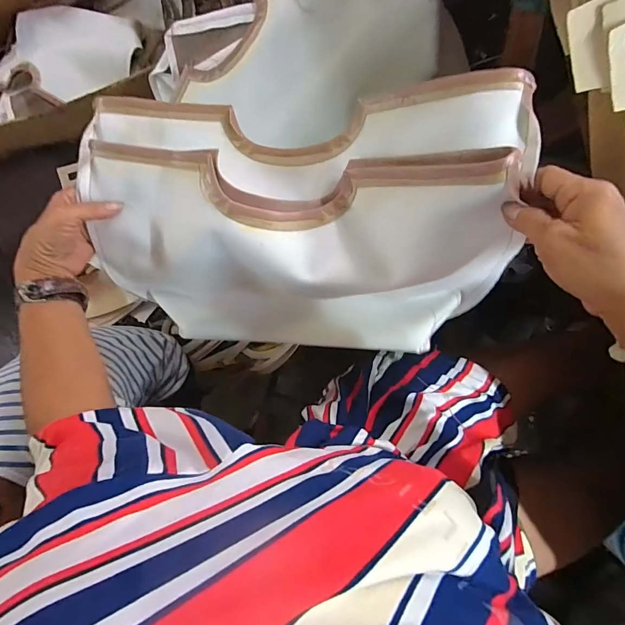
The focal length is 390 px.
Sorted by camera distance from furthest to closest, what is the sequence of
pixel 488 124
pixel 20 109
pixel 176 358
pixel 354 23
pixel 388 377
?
pixel 20 109 > pixel 176 358 > pixel 354 23 > pixel 388 377 > pixel 488 124

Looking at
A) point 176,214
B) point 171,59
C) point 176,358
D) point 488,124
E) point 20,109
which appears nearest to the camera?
point 488,124

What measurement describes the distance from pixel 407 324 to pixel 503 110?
22.5cm

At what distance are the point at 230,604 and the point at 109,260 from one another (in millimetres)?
379

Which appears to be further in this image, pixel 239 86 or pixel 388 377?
pixel 239 86

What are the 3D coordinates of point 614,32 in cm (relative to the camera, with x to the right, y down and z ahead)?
(20.4, -18.9, 26.1)

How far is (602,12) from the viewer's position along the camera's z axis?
0.257m

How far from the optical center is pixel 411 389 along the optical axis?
16.53 inches

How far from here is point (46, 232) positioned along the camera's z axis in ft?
1.185

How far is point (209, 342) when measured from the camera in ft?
2.791

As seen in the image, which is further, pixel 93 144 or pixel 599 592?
pixel 599 592

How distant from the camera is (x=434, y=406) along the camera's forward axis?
0.420m

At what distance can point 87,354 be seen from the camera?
1.150ft

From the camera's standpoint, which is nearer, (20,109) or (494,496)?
(494,496)

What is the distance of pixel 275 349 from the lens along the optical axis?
811 millimetres

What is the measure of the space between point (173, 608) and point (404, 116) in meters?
0.350

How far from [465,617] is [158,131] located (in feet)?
1.478

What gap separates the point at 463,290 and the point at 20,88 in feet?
3.220

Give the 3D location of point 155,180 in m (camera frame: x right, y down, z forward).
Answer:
(-0.153, -0.128, 0.375)

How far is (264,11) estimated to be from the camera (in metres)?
0.516

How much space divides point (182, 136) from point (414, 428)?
1.227 feet

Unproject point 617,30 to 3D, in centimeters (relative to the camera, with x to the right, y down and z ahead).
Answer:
(20.5, -19.0, 26.0)

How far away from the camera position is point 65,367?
1.084ft
